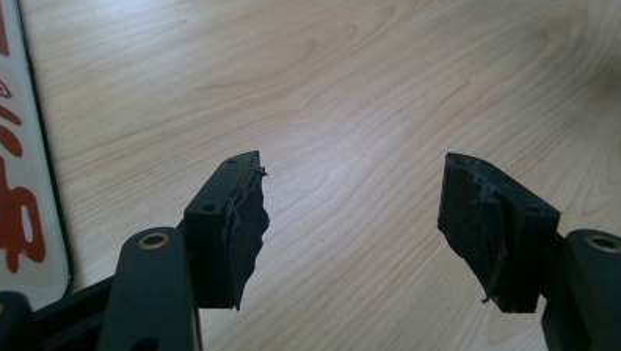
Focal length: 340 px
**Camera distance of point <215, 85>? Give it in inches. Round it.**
Around 9 inches

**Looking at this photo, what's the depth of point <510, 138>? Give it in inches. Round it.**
Around 10 inches

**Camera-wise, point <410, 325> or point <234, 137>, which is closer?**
Point <410, 325>

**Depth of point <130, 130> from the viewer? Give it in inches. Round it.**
Around 8 inches

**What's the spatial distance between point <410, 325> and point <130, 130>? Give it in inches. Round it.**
Around 8 inches

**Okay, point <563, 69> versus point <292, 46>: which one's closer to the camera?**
Point <292, 46>

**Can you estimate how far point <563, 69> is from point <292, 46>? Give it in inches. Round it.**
Around 10 inches

